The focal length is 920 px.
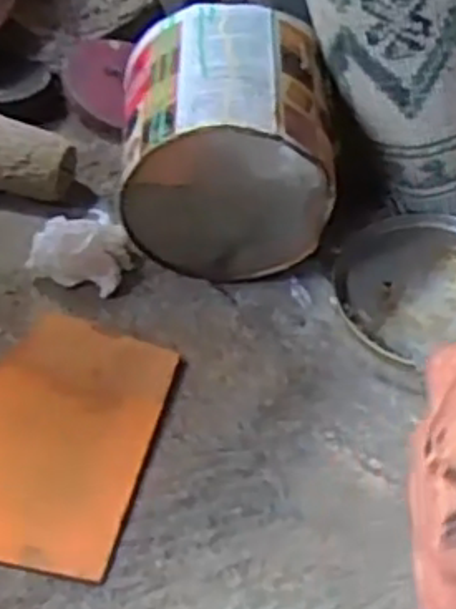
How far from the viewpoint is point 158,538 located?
20.86 inches

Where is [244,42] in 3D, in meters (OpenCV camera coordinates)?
(0.012, -0.184, 0.637)

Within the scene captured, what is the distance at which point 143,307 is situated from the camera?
65.7cm

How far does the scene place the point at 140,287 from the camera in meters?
0.675

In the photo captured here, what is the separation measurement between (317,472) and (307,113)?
0.238 m

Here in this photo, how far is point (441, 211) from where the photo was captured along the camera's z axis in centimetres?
72.7

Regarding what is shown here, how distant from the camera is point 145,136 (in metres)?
0.609

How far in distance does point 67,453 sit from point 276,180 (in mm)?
224

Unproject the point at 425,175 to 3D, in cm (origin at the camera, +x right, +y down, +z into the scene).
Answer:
(15.2, -9.9, 69.6)

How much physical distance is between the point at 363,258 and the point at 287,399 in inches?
6.18

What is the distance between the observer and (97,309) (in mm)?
653

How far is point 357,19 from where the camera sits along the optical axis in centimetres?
60.8

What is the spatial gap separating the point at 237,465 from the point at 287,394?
0.216 ft

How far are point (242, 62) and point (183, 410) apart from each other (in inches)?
9.37

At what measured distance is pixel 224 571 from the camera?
1.697ft

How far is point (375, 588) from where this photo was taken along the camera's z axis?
1.697ft

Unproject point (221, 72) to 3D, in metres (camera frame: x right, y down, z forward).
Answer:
(-0.004, -0.158, 0.620)
